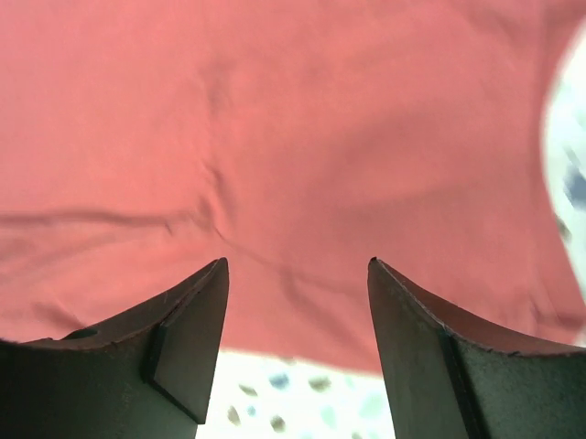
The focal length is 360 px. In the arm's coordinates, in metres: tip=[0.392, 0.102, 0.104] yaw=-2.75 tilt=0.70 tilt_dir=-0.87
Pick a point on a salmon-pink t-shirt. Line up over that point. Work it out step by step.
Salmon-pink t-shirt: at (298, 139)
Where the gripper would land: (333, 223)
Offset right in the picture ≈ -0.022 m
Offset up in the picture ≈ 0.054 m
Picture right, in the arm's axes = (cos(yaw), sin(yaw)) = (cos(-2.75), sin(-2.75)) = (-0.924, -0.382)
Picture up, in the arm's axes = (-sin(yaw), cos(yaw)) = (0.382, -0.924)
Move = offset right × picture right + offset up × picture up = -0.022 × (-0.924, -0.382) + 0.054 × (0.382, -0.924) = (0.041, -0.041) m
Goal = tip + move = (0.392, 0.102) + (0.041, -0.041) = (0.433, 0.061) m
Length of the move = √(0.041² + (-0.041)²) = 0.058 m
Lined up to begin with (within 0.02 m)? 0.058 ≥ 0.02, so no
